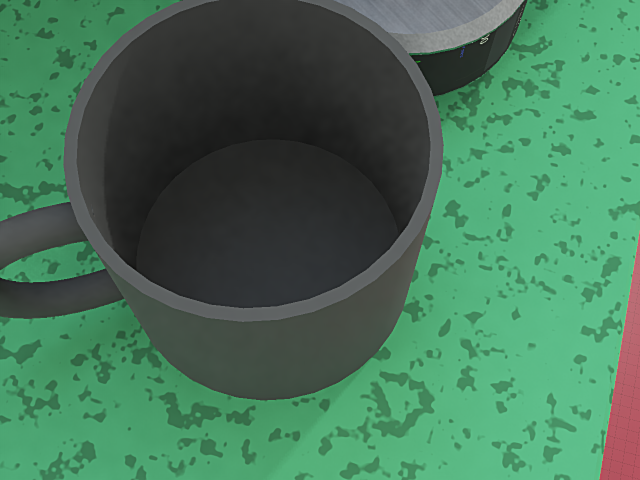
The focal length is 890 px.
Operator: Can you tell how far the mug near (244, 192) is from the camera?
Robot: 27.9 cm
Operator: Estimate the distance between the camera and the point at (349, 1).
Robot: 26.6 cm
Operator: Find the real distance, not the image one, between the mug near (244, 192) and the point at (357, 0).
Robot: 6.8 cm
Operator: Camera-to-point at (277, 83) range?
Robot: 25.5 cm
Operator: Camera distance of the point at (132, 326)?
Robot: 26.6 cm
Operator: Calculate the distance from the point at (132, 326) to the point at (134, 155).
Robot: 5.3 cm
